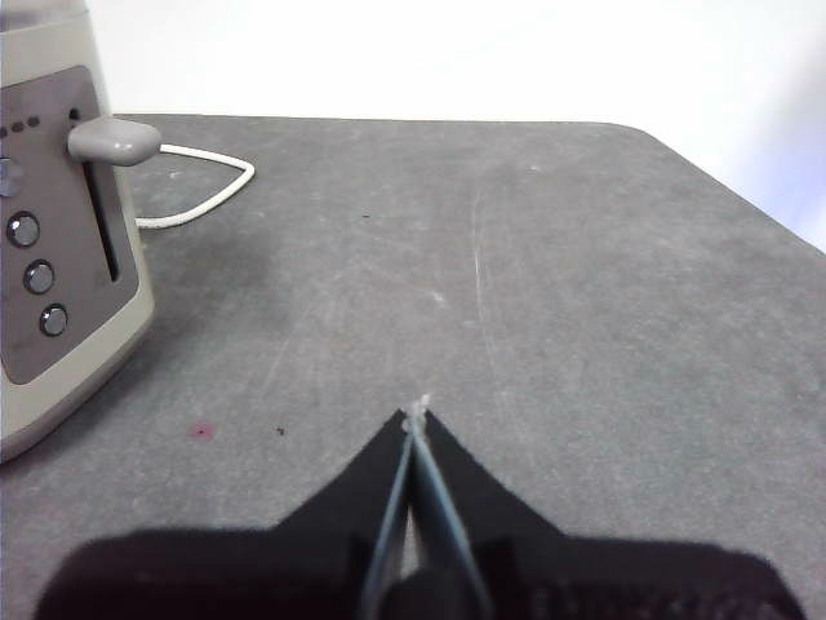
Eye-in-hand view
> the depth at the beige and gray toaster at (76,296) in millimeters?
256
